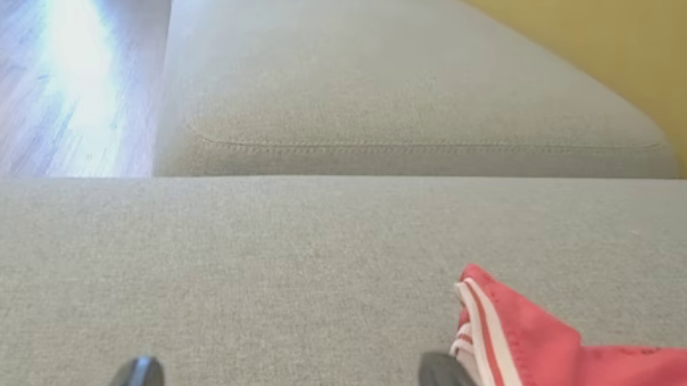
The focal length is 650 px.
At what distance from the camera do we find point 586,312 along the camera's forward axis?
325 millimetres

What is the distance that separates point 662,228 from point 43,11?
273.9 centimetres

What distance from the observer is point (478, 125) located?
0.70 m

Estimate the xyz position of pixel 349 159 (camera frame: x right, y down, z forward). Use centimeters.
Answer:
(0.4, -3.1, 65.6)

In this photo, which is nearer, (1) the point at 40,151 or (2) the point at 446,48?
(2) the point at 446,48

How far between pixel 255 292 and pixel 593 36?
0.82 m

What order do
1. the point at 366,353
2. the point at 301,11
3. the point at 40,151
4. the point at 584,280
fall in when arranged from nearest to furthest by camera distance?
1. the point at 366,353
2. the point at 584,280
3. the point at 301,11
4. the point at 40,151

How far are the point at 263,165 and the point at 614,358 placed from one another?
42.8 cm

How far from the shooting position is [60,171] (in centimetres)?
133.3

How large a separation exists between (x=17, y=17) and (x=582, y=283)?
268.5 centimetres

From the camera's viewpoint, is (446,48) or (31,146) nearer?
(446,48)

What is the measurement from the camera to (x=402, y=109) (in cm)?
70.6

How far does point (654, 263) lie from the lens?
37.6cm

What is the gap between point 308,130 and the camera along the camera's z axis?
66.1 cm

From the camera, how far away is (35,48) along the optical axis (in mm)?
2178

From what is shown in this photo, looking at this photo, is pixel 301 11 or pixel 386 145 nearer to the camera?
pixel 386 145

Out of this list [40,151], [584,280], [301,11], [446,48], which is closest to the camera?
[584,280]

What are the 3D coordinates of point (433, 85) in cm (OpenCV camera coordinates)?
(9.5, -11.4, 75.6)

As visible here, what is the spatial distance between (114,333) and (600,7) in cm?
90.0

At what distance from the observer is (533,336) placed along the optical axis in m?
0.25

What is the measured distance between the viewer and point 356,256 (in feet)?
1.18

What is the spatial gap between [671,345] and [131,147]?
1.36 metres

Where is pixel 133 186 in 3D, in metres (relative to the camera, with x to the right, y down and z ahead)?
(-0.146, -0.005, 0.449)
